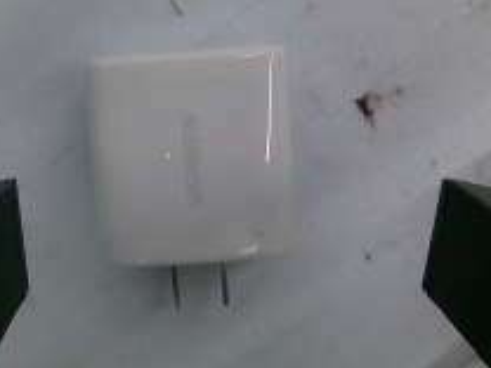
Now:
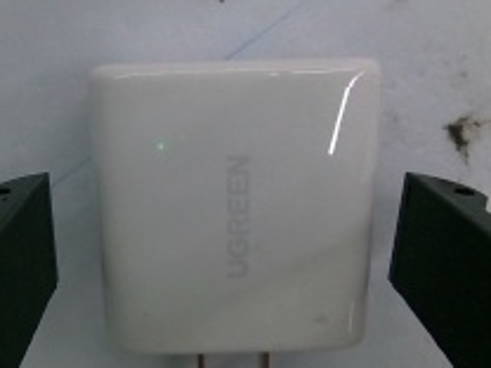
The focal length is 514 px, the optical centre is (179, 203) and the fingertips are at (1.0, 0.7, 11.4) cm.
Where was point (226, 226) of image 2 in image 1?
[183, 167]
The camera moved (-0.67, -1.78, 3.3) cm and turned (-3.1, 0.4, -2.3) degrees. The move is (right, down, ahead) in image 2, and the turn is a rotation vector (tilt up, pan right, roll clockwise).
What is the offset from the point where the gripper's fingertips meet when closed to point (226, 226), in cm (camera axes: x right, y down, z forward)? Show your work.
Match in image 1: (183, 167)
Lens distortion: small
Corrected for the turn = (183, 167) rotated by (3.1, -0.4, 2.3) degrees = (181, 139)
Shift in y = 139 - 226 = -87 px
Pixels from centre = 139 - 203 = -64 px
Depth = (focal length * move down - pixels from centre * move ahead) / shift = (514 * (-1.78) - (-64) * 3.3) / (-87) = (-914.92 - (-211.2)) / (-87) = -703.72 / (-87) = 8.1 cm
Right of the camera = (x - centre x) * depth / focal length = (226 - 179) * 8.1 / 514 = 0.7 cm
Down from the camera = (y - centre y) * depth / focal length = (226 - 203) * 8.1 / 514 = 0.4 cm
Offset = (right, down, depth) - fingertips = (0.7, 0.4, 8.1) - (1.0, 0.7, 11.4) = (-0.3, -0.3, -3.3) cm
Between the fingers? maybe
